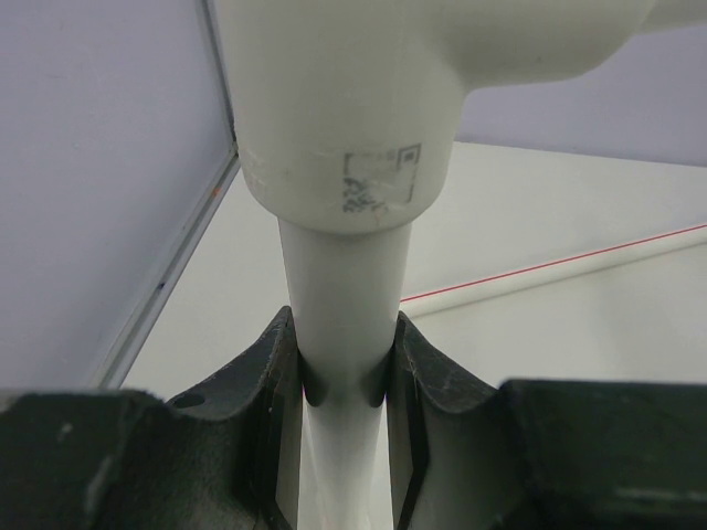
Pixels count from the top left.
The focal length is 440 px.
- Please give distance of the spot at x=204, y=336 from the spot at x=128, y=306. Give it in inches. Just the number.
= 4.6
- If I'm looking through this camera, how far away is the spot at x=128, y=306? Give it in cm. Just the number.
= 49.9
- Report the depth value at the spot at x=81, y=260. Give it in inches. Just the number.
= 16.6
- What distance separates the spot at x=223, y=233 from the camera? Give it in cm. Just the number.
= 55.2
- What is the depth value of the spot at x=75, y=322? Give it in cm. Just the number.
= 42.5
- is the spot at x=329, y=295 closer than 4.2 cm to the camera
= No
